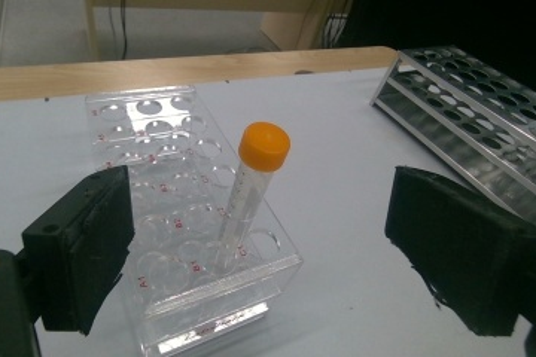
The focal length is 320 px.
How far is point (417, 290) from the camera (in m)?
0.238
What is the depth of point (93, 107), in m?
0.211
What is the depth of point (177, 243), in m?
0.156
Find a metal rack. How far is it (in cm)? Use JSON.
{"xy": [483, 130], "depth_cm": 32.5}
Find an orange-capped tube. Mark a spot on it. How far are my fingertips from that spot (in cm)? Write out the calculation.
Where the fingertips would meet: pixel (254, 184), depth ≈ 11.2 cm
Orange-capped tube: pixel (264, 145), depth ≈ 13.4 cm
Forward = object depth - fingertip depth = 13.4 - 11.2 = 2.2 cm
Right of the fingertips ≈ 0.6 cm
Down from the fingertips ≈ -1.6 cm
Total distance = √(forward² + right² + down²) = √(2.2² + 0.6² + (-1.6)²) = 2.8 cm
